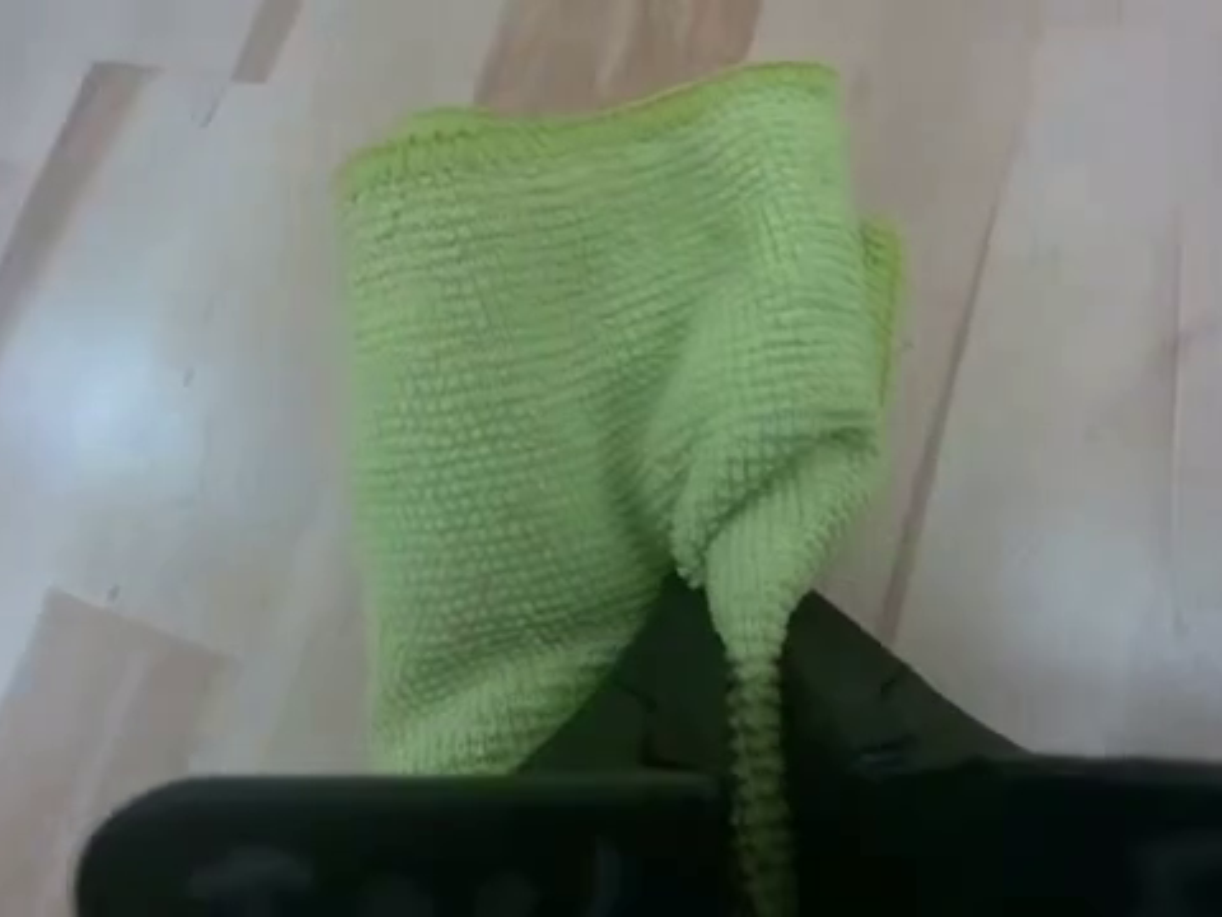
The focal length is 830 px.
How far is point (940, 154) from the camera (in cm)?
10.0
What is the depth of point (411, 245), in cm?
9.6
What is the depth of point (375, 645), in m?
0.096
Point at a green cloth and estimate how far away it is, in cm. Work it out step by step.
Location: (622, 278)
Opposite edges: (358, 508), (871, 482)
Span in the image = sqrt((871 - 358)^2 + (508 - 482)^2) = 514 px
True span: about 5.9 cm
Distance from the camera = focal length * true span / span in the image = 830 * 5.9 / 514 = 9.5 cm
